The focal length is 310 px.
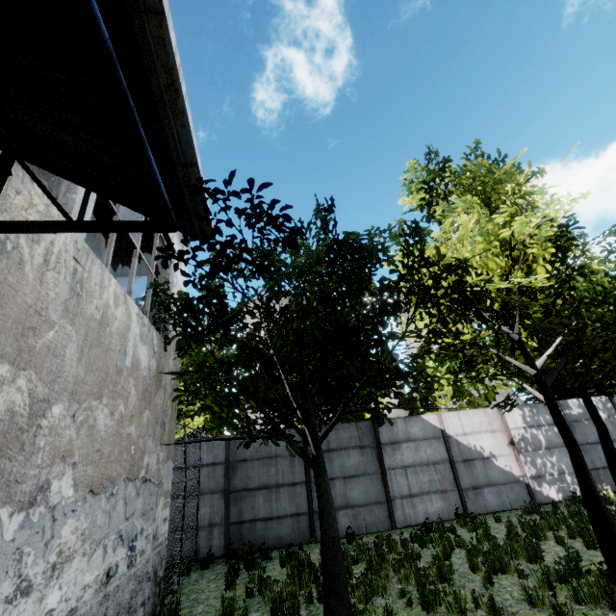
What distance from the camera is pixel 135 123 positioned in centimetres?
176

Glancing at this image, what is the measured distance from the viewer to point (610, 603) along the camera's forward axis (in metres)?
4.75

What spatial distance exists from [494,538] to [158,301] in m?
9.56

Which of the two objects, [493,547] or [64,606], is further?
[493,547]

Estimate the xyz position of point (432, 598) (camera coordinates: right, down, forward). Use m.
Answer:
(2.17, 5.04, 5.35)

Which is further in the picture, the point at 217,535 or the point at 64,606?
the point at 217,535

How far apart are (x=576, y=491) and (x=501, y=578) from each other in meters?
9.32

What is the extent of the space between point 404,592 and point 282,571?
12.2ft

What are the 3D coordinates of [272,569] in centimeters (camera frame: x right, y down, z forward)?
(-97, 719, 847)

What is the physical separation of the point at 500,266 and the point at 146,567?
8.89m

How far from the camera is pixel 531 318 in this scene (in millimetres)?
6094

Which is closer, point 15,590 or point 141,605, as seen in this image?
point 15,590

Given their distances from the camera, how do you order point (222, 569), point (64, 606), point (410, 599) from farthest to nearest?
point (222, 569) > point (410, 599) > point (64, 606)

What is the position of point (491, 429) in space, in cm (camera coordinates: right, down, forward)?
(777, 516, 1305)

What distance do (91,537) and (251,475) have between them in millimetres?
8038

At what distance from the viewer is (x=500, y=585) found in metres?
5.98

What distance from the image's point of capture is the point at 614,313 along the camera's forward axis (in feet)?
19.1

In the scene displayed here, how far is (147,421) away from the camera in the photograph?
5797 mm

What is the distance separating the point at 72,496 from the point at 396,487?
11127 millimetres

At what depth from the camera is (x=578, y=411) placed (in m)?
13.9

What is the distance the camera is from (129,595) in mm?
4742

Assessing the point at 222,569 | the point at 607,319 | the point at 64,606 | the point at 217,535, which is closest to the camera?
the point at 64,606

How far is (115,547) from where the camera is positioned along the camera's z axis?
14.4 ft
